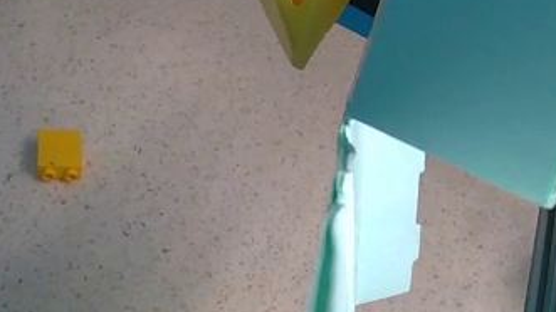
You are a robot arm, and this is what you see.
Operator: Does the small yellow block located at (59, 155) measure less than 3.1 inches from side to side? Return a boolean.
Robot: true
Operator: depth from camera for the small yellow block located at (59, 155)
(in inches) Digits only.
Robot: 19.5
